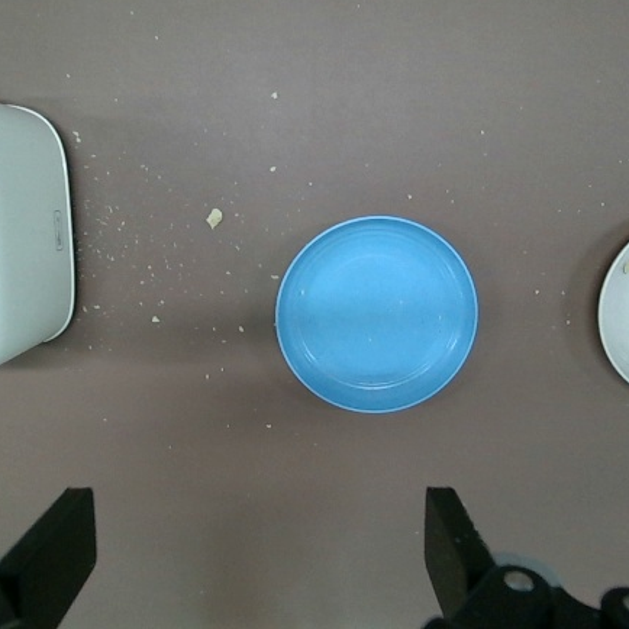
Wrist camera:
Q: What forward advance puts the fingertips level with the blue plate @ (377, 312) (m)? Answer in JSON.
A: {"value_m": 0.409}
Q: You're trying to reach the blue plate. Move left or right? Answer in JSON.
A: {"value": "right"}
